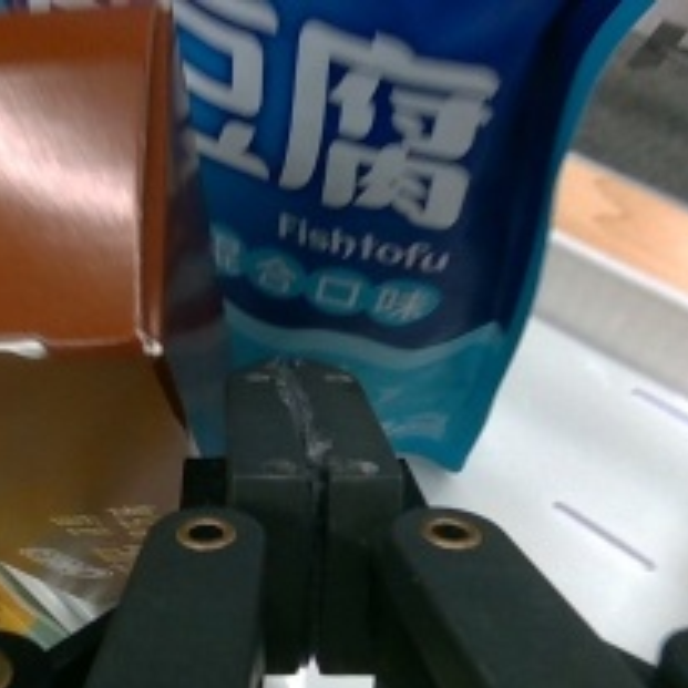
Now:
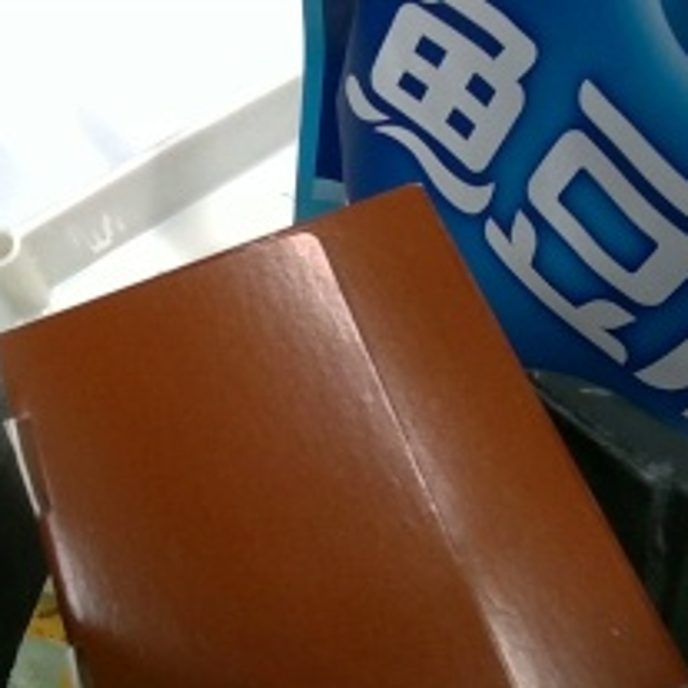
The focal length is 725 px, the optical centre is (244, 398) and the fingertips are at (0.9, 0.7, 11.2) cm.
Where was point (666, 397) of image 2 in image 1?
[304, 194]
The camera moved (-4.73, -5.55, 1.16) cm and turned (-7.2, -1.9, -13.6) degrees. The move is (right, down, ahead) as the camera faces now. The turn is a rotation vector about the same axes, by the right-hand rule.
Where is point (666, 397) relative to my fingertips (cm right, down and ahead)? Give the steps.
In image 1: (304, 194)
Lens distortion: small
Without the rotation = (304, 194) rotated by (7.2, 1.9, 13.6) degrees = (391, 115)
Parallax in y = 115 - 397 = -282 px
Pixels from centre = 115 - 398 = -283 px
Depth = (focal length × move down - pixels from centre × move ahead) / parallax = (725 × (-5.55) - (-283) × 1.16) / (-282) = (-4023.75 - (-328.28)) / (-282) = -3695.47 / (-282) = 13.1 cm
Right of the camera = (x - centre x) × depth / focal length = (666 - 244) × 13.1 / 725 = 7.6 cm
Down from the camera = (y - centre y) × depth / focal length = (397 - 398) × 13.1 / 725 = 0.0 cm
From the fingertips = (right, down, depth) - fingertips = (7.6, 0.0, 13.1) - (0.9, 0.7, 11.2) = (6.7, -0.7, 1.9) cm
Between the fingers? no
